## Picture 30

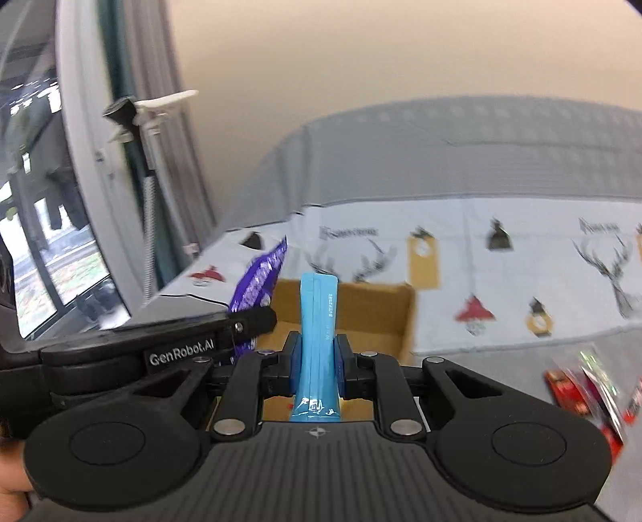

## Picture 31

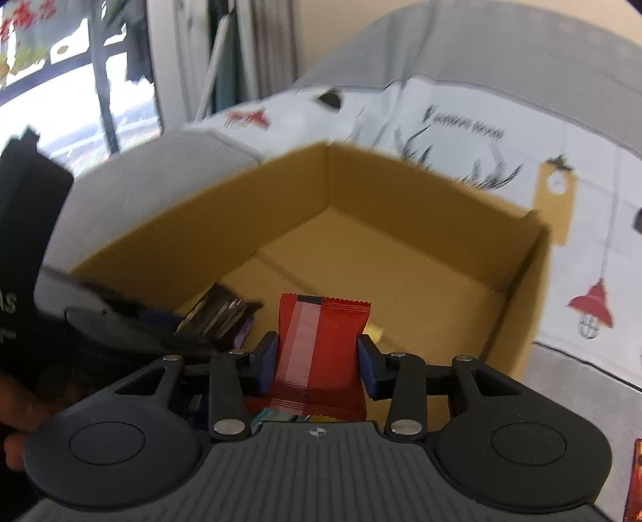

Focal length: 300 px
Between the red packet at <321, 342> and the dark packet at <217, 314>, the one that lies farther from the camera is the dark packet.
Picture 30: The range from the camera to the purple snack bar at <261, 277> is 219 millimetres.
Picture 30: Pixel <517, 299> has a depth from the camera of 486 millimetres.
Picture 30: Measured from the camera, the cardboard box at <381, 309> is 494 millimetres away.
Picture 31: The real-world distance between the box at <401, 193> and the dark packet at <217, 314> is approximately 230 millimetres.
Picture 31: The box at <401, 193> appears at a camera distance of 319 millimetres.
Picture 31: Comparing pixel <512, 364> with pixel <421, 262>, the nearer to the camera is pixel <512, 364>.
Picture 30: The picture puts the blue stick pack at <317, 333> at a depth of 138 millimetres.
